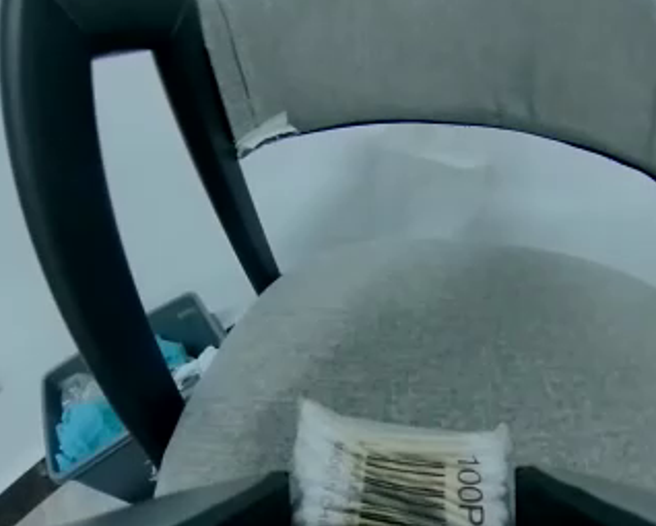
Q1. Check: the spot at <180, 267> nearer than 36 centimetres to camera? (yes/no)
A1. No

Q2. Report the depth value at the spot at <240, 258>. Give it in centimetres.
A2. 26.4 centimetres

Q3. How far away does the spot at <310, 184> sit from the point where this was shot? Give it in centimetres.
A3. 66.1 centimetres

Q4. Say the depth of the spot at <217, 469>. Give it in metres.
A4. 0.119 metres

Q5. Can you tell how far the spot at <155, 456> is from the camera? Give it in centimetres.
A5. 14.7 centimetres

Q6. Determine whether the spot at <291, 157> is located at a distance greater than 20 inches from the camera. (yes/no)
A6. Yes

